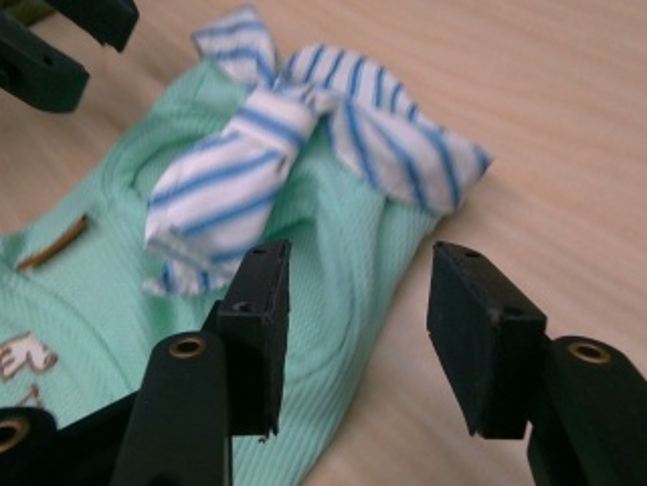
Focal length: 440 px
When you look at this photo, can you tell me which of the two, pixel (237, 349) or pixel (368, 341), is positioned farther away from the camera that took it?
pixel (368, 341)
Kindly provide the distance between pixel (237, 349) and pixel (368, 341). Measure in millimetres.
82
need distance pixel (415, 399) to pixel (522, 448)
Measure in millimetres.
34
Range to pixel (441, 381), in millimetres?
147
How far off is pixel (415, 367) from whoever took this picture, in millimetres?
150
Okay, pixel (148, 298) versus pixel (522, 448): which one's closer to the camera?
pixel (522, 448)
